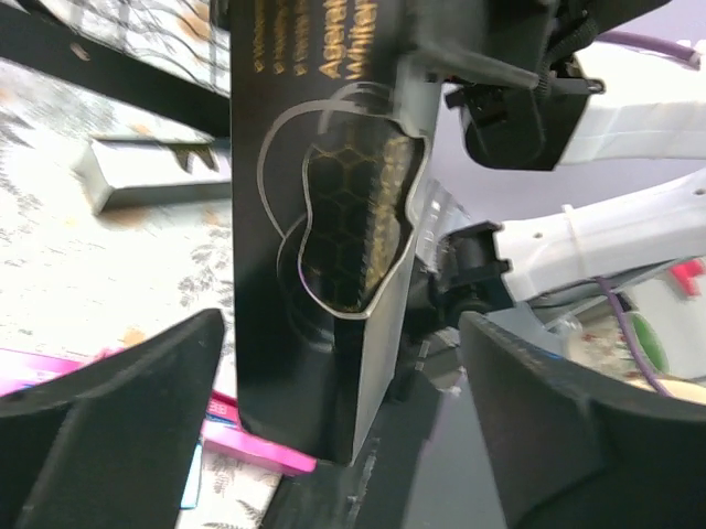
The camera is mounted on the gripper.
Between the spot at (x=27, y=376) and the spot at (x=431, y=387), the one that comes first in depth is the spot at (x=27, y=376).
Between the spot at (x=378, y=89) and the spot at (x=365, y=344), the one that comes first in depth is the spot at (x=378, y=89).
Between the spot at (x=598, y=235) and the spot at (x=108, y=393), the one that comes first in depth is the spot at (x=108, y=393).
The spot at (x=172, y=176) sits 34.8 cm from the camera.
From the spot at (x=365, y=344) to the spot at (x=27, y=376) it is 22.0 cm.
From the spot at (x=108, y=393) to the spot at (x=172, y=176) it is 30.2 cm.
